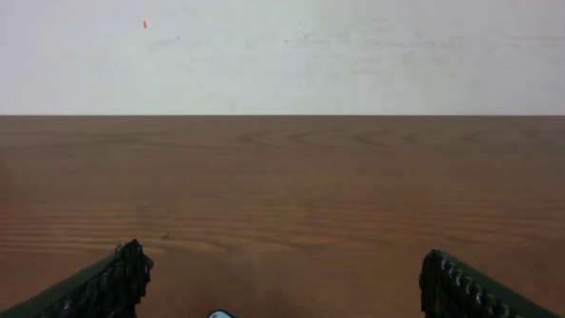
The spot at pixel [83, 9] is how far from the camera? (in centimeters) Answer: 51.3 centimetres
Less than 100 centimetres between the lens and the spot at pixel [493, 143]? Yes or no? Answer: yes
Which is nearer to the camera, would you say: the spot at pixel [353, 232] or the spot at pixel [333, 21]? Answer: the spot at pixel [353, 232]
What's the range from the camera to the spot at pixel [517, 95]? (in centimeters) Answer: 63.8 centimetres
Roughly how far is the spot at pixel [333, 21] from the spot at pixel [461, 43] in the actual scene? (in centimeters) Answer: 25.1 centimetres
